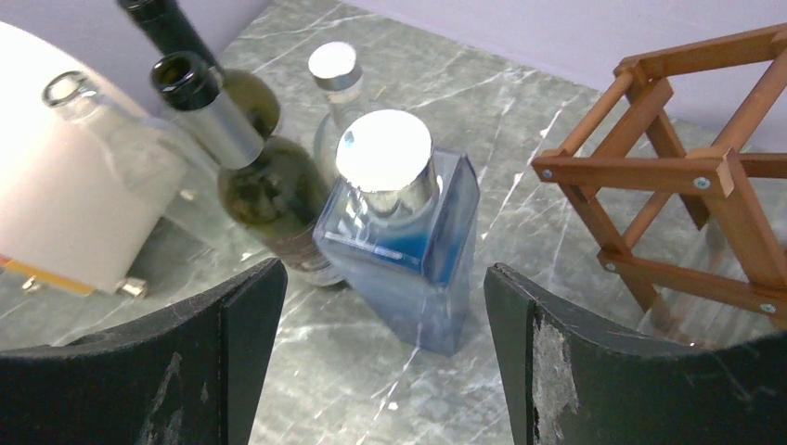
1. Suppose a depth sensor read the wine bottle located at 173,30 as exactly as far away as the silver cap located at 383,150, and the reading for the silver cap located at 383,150 was accurate. Was the reading for the wine bottle located at 173,30 too high or too low?
(A) too low (B) too high
A
2. Cutting the print down the middle and keeping only the left piece, would you still have most of the wine bottle located at 173,30?
(A) no (B) yes
B
3. If the wine bottle located at 173,30 were perfectly sharp in this shot, would any blur on the silver cap located at 383,150 come from it being behind the focus or in front of the focus?
(A) in front of the focus (B) behind the focus
A
4. If the wine bottle located at 173,30 and the silver cap located at 383,150 traded places, would the wine bottle located at 173,30 then be on the left or right of the silver cap located at 383,150 in the photo?
(A) left (B) right
B
